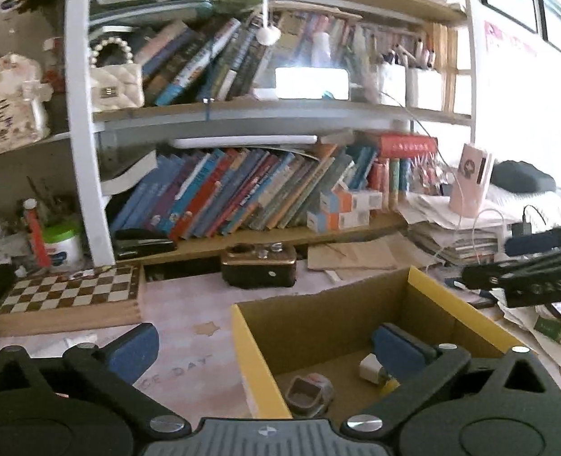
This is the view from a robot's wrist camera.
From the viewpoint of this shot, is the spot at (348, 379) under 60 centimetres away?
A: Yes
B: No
A: Yes
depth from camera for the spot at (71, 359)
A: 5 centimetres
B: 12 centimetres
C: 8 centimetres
C: 8 centimetres
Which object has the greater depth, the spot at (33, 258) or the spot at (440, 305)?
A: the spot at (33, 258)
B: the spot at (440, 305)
A: the spot at (33, 258)
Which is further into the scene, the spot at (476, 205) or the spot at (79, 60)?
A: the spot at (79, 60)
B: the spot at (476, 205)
B: the spot at (476, 205)
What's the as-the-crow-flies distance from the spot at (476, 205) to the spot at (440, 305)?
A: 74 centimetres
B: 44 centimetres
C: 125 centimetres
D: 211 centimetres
B: 44 centimetres
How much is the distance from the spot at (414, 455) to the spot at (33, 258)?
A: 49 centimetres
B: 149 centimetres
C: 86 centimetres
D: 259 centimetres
C: 86 centimetres
